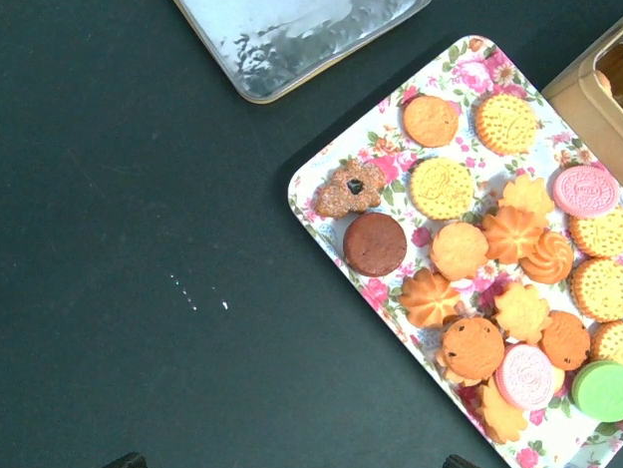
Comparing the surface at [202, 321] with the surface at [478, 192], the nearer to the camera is the surface at [202, 321].
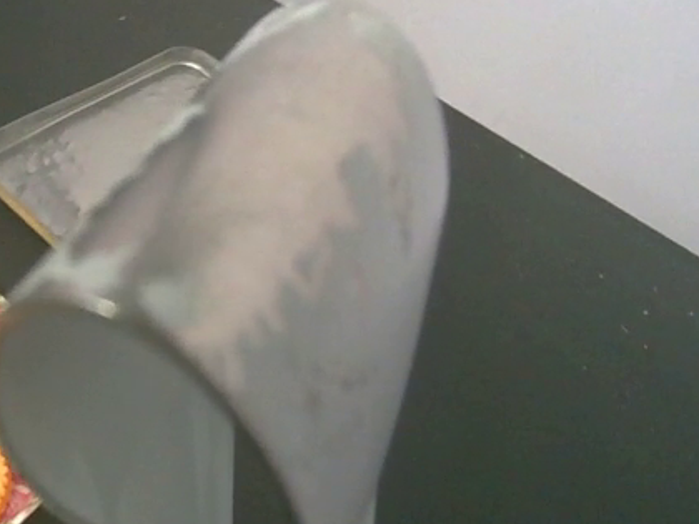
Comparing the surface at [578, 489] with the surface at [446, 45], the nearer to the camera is the surface at [578, 489].
